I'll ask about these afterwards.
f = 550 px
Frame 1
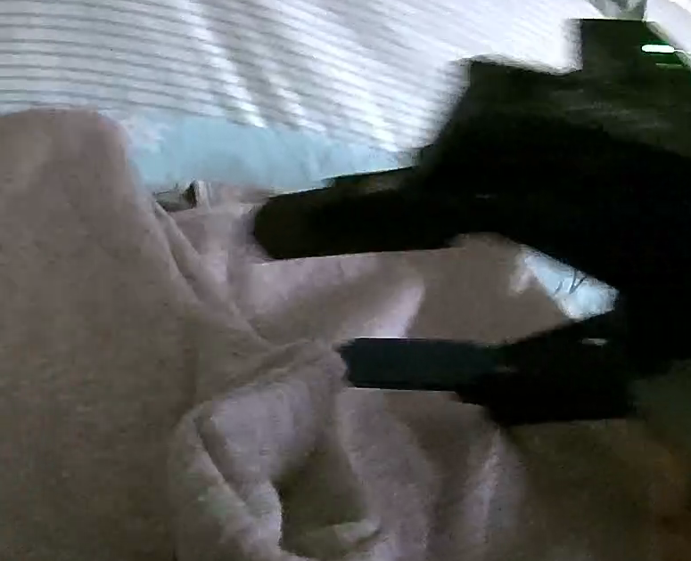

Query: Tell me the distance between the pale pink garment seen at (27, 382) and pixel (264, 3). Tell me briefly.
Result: Roughly 0.343 m.
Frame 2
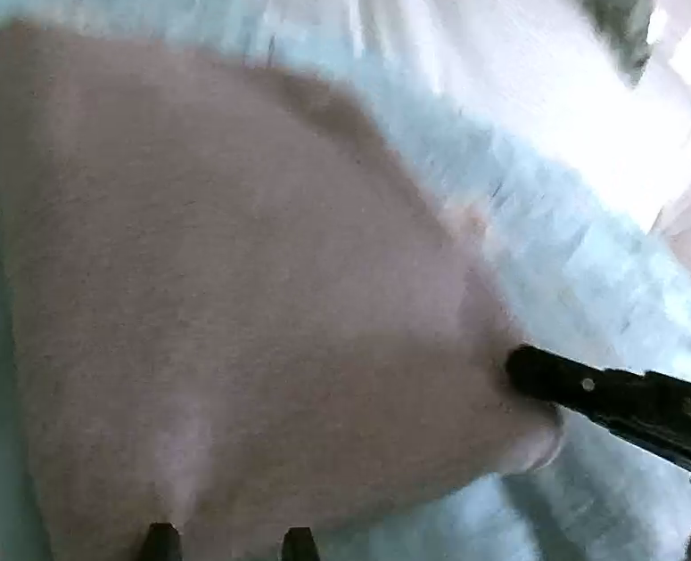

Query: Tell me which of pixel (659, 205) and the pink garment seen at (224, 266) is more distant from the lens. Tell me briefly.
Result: Pixel (659, 205) is further.
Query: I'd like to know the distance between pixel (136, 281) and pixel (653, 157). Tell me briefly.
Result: About 1.011 m apart.
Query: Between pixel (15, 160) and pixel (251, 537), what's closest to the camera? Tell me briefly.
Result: The closer one is pixel (251, 537).
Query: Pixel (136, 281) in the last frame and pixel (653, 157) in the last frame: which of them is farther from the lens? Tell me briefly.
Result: Pixel (653, 157) in the last frame is further.
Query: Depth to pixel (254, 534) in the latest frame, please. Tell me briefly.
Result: Pixel (254, 534) in the latest frame sits about 0.127 m away.
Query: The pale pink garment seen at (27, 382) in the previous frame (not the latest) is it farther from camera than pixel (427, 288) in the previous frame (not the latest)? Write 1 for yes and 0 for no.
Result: 0
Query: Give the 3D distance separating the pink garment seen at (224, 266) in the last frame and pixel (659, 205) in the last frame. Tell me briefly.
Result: About 1.043 m, straight-line.
